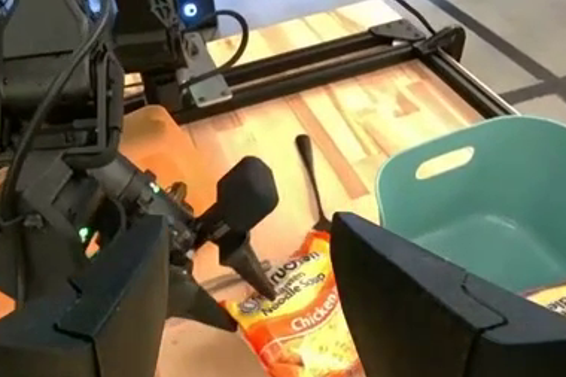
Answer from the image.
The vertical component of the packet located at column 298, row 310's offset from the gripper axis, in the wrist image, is 20.5 cm down.
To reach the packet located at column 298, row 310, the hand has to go right.
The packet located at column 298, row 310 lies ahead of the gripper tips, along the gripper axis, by 23.7 cm.
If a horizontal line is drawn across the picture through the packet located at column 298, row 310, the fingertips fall above it.
